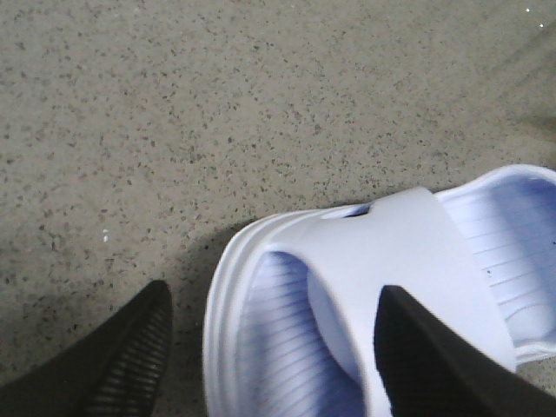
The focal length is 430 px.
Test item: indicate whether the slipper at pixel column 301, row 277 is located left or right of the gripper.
right
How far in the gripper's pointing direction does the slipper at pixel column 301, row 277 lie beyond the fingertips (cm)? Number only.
5
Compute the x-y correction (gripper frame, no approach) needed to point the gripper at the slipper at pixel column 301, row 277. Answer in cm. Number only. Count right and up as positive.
(1, -2)
